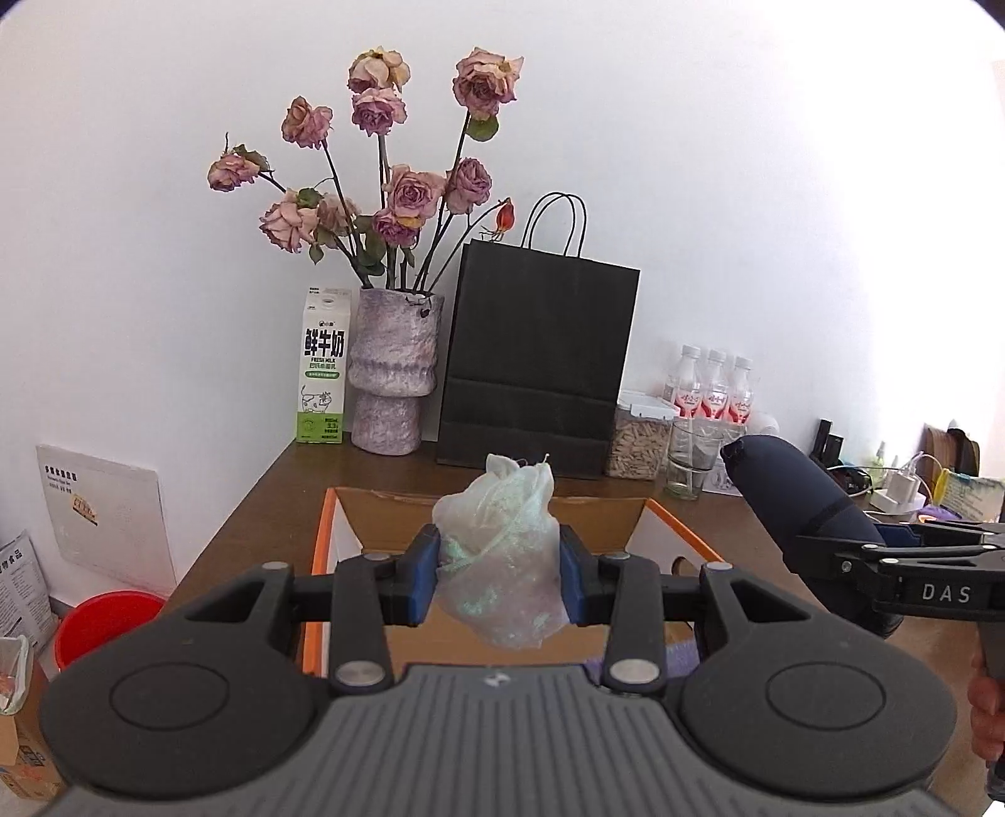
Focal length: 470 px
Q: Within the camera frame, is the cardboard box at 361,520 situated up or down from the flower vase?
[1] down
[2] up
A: 1
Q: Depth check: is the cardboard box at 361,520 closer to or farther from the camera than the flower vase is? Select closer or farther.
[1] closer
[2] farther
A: 1
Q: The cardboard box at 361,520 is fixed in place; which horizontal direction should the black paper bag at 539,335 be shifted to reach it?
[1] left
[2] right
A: 1
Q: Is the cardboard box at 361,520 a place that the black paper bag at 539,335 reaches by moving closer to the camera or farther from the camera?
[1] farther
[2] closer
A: 2
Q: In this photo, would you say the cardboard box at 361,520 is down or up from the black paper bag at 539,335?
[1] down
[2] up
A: 1
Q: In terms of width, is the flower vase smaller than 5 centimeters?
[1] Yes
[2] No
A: 2
